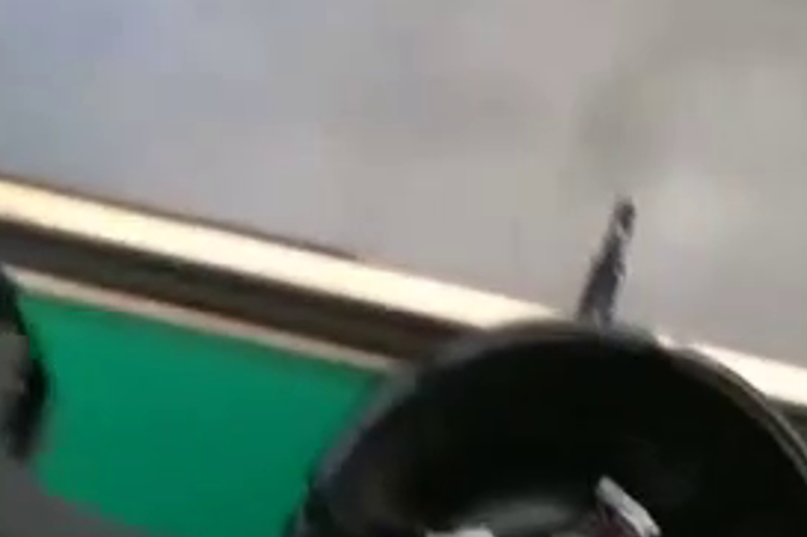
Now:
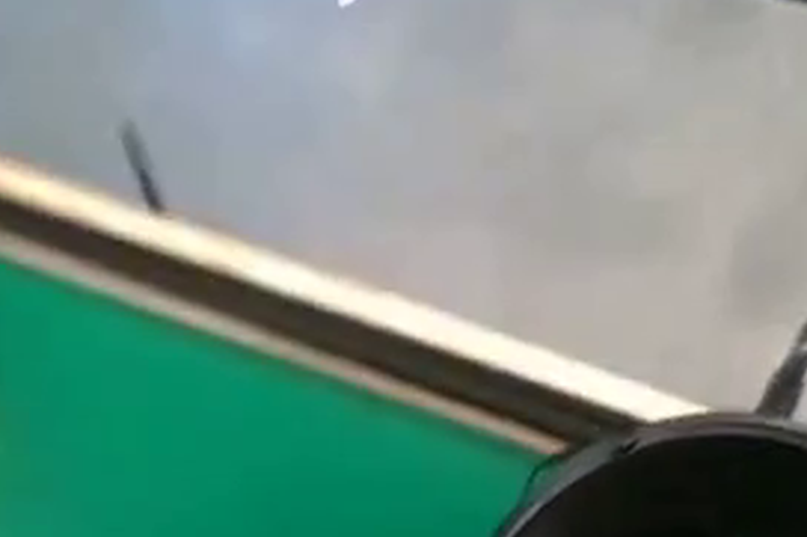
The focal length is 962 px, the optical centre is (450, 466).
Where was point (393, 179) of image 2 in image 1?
[215, 80]
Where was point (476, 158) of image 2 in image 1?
[300, 49]
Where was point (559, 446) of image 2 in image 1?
[380, 362]
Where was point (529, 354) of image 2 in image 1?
[345, 269]
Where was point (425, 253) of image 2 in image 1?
[260, 157]
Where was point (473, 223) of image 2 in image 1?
[306, 120]
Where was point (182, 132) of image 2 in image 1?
out of view
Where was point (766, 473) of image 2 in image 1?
[579, 373]
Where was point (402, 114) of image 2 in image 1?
[214, 7]
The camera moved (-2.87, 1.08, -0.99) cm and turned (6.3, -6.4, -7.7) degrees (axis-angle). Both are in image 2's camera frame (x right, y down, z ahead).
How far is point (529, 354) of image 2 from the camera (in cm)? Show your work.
Match in image 1: (345, 269)
Lens distortion: small
With the camera's turn undone = (345, 269) rotated by (-6.3, 6.4, 7.7) degrees = (473, 373)
Parallax in x = 473 - 529 = -56 px
Pixels from centre = 473 - 450 = 23 px
Depth = (focal length * move right - pixels from centre * move ahead) / parallax = (962 * (-2.87) - 23 * (-0.99)) / (-56) = (-2760.94 - (-22.77)) / (-56) = -2738.17 / (-56) = 48.9 cm
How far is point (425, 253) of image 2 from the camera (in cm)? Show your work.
Match in image 1: (260, 157)
Lens distortion: small
With the camera's turn undone = (260, 157) rotated by (-6.3, 6.4, 7.7) degrees = (407, 259)
Parallax in x = 407 - 425 = -18 px
Pixels from centre = 407 - 450 = -43 px
Depth = (focal length * move right - pixels from centre * move ahead) / parallax = (962 * (-2.87) - (-43) * (-0.99)) / (-18) = (-2760.94 - 42.57) / (-18) = -2803.51 / (-18) = 155.8 cm
